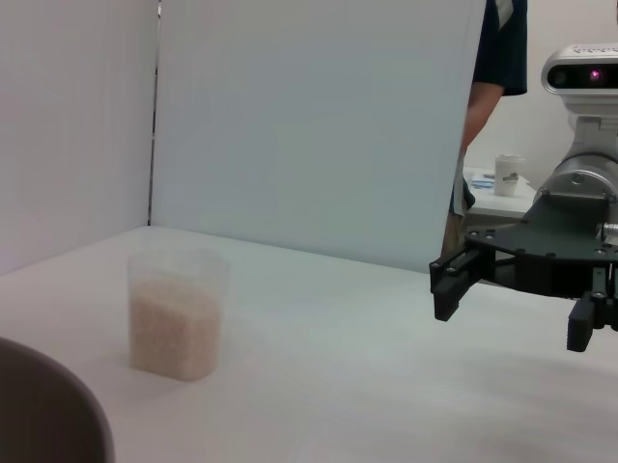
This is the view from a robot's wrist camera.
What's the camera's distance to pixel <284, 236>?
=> about 77.2 centimeters
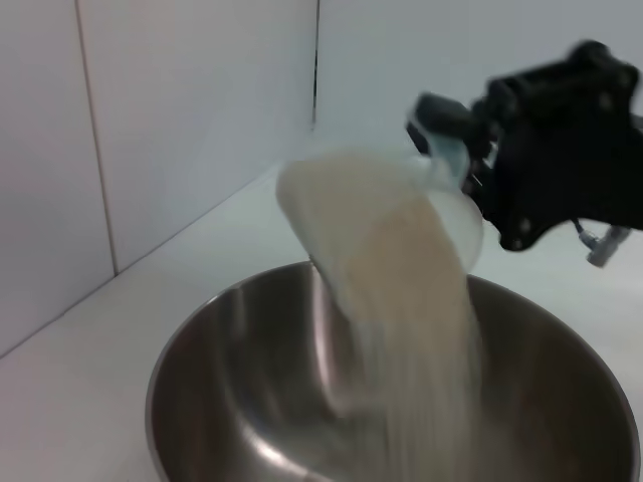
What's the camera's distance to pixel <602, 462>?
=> about 29.2 centimeters
